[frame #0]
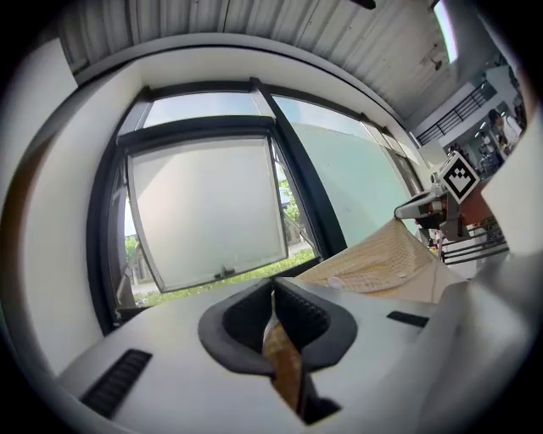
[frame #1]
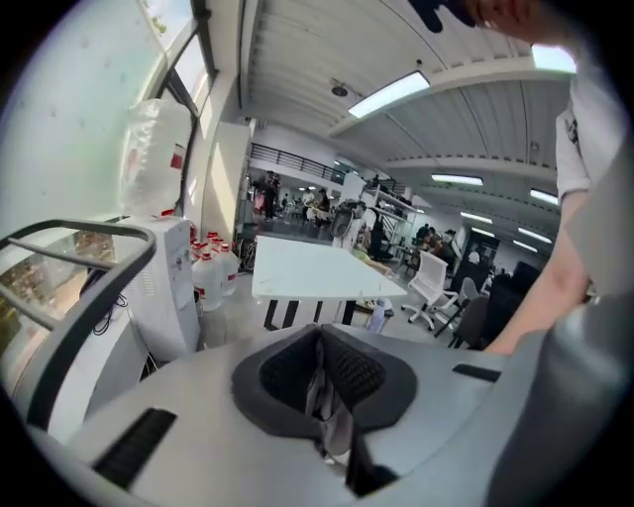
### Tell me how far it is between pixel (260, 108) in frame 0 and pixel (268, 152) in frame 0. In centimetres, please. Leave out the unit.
37.9

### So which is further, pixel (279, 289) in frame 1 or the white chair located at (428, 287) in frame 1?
white chair located at (428, 287) in frame 1

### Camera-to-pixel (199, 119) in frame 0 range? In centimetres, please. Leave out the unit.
50.4

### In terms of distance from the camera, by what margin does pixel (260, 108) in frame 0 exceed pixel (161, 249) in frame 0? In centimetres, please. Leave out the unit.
20.4

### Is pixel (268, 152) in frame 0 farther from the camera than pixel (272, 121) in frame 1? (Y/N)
N

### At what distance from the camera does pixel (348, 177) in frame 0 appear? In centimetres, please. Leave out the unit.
78.3

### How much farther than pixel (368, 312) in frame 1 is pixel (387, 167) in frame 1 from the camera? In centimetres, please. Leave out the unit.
268.7

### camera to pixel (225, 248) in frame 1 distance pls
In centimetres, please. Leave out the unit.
129.4

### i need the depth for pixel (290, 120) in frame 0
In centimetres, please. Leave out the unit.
81.9

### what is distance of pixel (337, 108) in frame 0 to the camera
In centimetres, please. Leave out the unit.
121.6

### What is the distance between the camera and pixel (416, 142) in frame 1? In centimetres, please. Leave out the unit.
226.2

